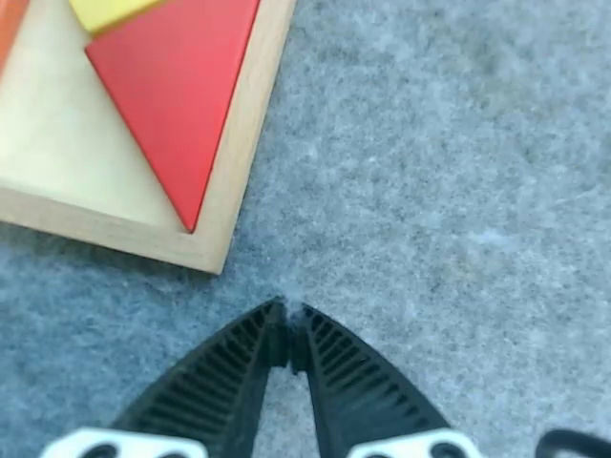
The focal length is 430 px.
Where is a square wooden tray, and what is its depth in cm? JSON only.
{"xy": [77, 178], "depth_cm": 13.6}
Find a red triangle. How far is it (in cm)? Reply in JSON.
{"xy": [168, 66], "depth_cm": 13.4}
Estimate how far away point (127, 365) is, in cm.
13.1
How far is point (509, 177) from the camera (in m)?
0.143
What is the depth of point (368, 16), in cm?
14.9
